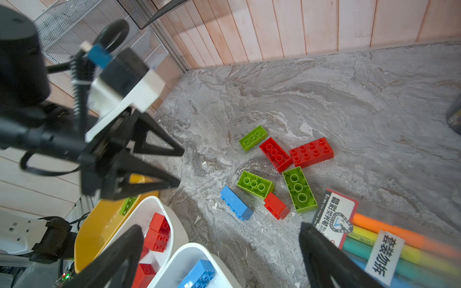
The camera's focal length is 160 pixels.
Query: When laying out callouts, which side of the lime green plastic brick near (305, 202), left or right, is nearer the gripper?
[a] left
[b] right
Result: a
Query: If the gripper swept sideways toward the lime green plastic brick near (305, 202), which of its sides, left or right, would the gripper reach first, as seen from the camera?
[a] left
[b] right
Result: a
